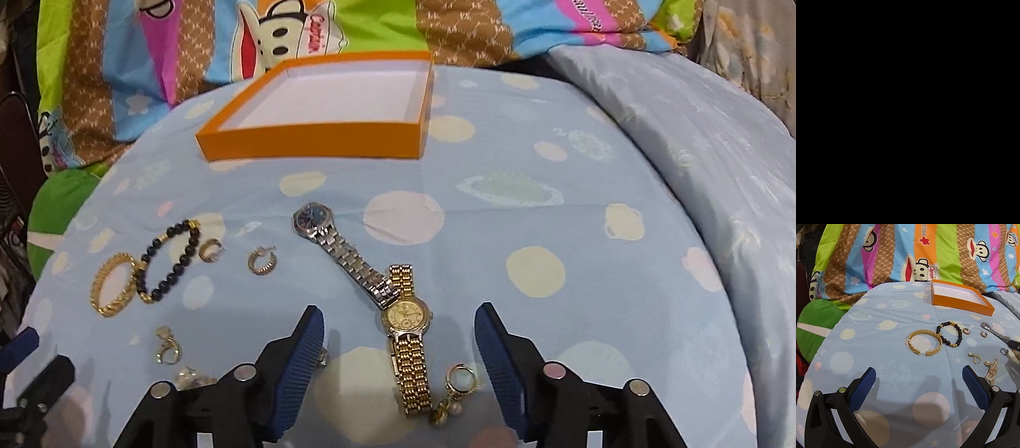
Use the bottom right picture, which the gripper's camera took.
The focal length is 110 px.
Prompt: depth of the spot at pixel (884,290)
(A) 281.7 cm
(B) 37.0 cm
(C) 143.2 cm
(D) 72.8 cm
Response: (B)

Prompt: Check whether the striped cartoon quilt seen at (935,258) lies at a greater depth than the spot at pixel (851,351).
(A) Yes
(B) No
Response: (A)

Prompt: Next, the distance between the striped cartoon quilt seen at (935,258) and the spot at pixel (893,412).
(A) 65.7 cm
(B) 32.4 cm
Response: (A)

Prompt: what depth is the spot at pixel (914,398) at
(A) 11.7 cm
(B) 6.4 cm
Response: (A)

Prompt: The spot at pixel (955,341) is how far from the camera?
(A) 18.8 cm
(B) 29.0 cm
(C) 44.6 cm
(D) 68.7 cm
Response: (A)

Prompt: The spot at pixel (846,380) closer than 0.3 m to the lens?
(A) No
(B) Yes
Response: (B)

